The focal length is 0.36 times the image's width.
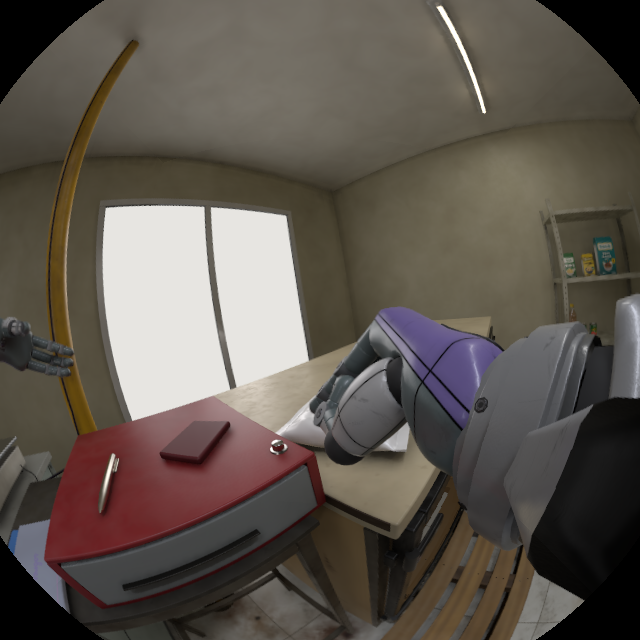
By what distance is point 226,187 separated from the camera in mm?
1742

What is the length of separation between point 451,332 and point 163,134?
2056 millimetres

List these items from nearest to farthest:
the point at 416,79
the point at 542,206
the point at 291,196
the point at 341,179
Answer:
the point at 416,79 → the point at 542,206 → the point at 291,196 → the point at 341,179

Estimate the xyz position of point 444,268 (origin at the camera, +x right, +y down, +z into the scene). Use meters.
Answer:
(1.220, -0.505, 2.020)

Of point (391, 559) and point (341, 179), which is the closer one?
point (391, 559)

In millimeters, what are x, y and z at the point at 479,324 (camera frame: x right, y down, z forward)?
(919, 26, 1124)

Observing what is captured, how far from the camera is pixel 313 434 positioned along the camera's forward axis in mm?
358

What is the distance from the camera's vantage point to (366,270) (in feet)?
8.715

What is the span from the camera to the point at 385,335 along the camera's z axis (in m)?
0.109

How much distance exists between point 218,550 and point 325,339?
2.400 m

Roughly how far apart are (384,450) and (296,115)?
1.996m

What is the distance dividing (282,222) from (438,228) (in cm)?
156.2

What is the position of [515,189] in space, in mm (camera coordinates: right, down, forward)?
(1766, -1179, 1334)

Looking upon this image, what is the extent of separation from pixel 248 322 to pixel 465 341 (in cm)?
191.7

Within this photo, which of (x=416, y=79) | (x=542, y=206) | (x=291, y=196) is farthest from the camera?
(x=291, y=196)

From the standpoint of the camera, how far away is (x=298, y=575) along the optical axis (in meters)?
0.546

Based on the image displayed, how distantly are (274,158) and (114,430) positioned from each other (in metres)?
2.319

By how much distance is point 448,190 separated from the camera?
5.906 feet

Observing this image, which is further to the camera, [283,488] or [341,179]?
[341,179]

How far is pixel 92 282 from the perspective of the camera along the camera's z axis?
0.996 metres

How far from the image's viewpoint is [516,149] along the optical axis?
1179mm

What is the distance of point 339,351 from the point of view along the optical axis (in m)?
1.137

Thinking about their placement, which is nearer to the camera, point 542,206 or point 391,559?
point 391,559
